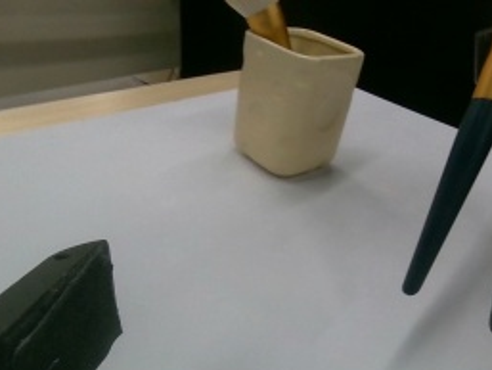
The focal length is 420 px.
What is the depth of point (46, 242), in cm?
26.4
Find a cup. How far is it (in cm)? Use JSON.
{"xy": [297, 81], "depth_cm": 32.0}
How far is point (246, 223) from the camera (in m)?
0.314
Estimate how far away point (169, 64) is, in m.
1.707
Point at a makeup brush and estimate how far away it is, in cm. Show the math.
Location: (464, 160)
Edge pixels: (458, 136), (489, 150)
Size in pixels = sqrt((489 - 458)**2 + (150 - 136)**2) = 34 px
Actual size ~ 1.6 cm
Depth = focal length * actual size / size in pixels = 420 * 1.6 / 34 = 19.8 cm
